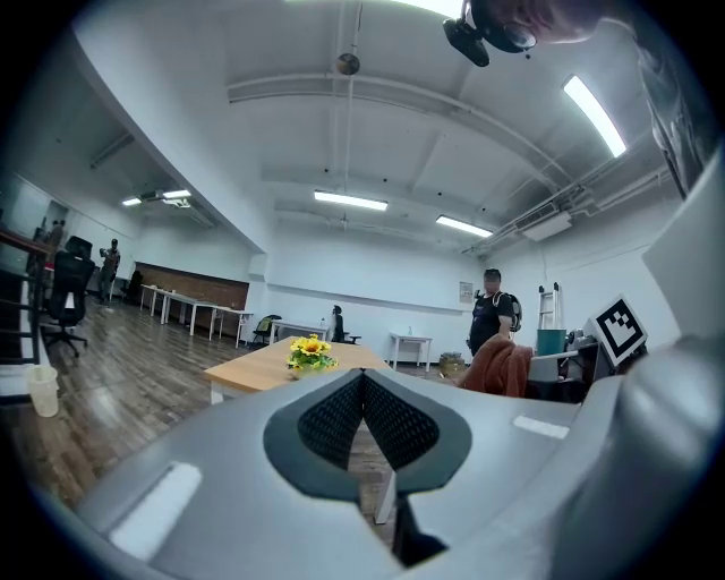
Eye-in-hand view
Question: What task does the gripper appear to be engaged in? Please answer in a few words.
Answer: Possibly approaching a table; unclear.

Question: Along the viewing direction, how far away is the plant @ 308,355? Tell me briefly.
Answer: The camera is separated from the plant @ 308,355 by 1.9 feet.

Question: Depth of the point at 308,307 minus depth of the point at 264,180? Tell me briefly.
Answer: Depth-wise, the point at 308,307 exceeds the point at 264,180 by 3.7 feet.

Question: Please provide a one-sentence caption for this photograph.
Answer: A fisheye view from a gripper shows a spacious white-walled room with tables, a few people and a bunch of yellow flowers.

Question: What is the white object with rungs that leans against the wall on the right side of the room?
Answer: It is a ladder.

